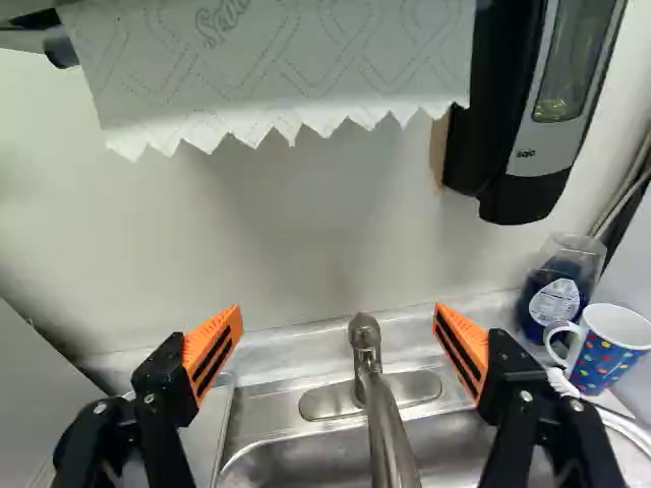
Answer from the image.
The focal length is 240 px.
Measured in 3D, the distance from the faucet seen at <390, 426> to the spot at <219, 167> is 35.3 centimetres.
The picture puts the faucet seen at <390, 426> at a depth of 22.4 centimetres.
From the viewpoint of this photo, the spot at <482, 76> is 23.9 centimetres away.
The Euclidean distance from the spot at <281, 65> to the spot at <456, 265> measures 42.8 centimetres.
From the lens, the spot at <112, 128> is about 12.4 centimetres away.
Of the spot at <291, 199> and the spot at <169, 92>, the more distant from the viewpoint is the spot at <291, 199>.
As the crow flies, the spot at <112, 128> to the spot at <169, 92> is 3.6 centimetres.
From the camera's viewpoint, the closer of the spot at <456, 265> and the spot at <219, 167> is the spot at <219, 167>.
